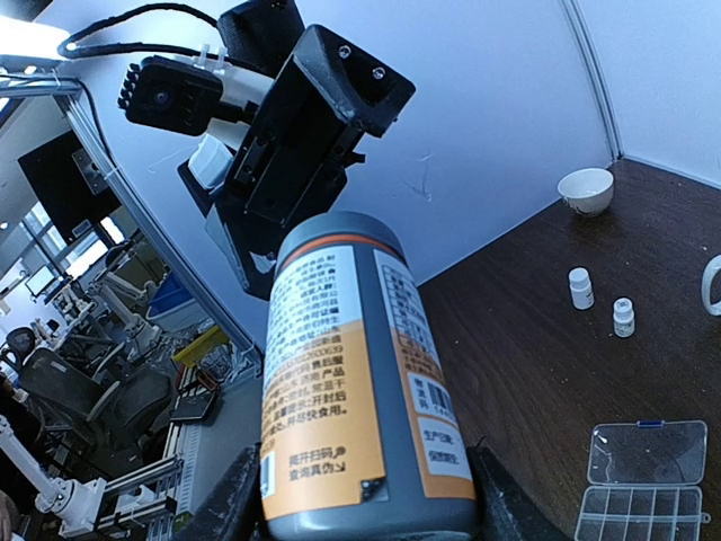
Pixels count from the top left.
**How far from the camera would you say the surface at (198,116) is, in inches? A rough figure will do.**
About 7 inches.

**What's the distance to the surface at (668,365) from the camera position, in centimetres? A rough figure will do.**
About 36 centimetres.

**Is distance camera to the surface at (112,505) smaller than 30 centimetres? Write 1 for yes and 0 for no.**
0

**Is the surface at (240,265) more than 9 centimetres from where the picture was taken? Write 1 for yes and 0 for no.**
1

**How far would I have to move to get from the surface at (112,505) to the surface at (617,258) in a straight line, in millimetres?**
About 1178 millimetres.

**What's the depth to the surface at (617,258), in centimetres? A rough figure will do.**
About 55 centimetres.

